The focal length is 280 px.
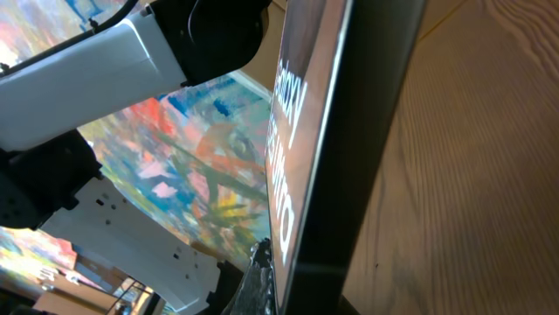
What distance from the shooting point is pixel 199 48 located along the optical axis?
0.184 meters

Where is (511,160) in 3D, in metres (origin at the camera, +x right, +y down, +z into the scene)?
(0.245, 0.004, 0.293)

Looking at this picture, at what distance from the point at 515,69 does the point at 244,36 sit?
0.363 metres

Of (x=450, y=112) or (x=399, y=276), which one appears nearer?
(x=399, y=276)

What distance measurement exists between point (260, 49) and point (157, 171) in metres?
0.736

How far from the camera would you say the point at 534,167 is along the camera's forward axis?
0.269m

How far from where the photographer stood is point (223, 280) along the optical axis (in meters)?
0.365

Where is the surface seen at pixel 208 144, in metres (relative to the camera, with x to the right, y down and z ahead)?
(-0.246, -0.041, 1.018)

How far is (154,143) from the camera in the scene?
1.070 meters

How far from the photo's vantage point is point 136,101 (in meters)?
0.216

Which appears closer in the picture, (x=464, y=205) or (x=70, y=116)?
(x=70, y=116)

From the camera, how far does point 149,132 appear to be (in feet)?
3.400

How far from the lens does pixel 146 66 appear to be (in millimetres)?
194

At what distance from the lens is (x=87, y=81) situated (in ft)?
0.665

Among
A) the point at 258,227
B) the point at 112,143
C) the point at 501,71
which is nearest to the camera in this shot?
the point at 501,71

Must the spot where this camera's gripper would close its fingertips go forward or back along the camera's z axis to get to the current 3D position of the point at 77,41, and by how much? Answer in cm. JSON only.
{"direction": "forward", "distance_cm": 11.2}

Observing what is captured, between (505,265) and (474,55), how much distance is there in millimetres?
329

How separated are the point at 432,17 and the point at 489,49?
0.214 meters

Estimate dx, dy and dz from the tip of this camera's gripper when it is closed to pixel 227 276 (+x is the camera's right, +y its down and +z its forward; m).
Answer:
(-0.065, 0.123, 0.279)

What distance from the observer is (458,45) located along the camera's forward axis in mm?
484

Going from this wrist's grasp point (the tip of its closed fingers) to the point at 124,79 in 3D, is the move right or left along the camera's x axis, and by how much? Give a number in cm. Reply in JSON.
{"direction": "left", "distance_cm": 10.8}

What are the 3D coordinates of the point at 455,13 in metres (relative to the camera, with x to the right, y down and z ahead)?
(0.349, -0.278, 0.548)

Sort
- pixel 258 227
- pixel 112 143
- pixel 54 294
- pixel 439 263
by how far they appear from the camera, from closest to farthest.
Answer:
pixel 439 263 → pixel 112 143 → pixel 258 227 → pixel 54 294

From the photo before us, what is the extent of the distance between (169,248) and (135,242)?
40 millimetres

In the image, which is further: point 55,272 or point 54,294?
point 54,294

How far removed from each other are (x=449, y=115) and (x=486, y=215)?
17.6 cm

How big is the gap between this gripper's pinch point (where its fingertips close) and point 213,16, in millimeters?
151
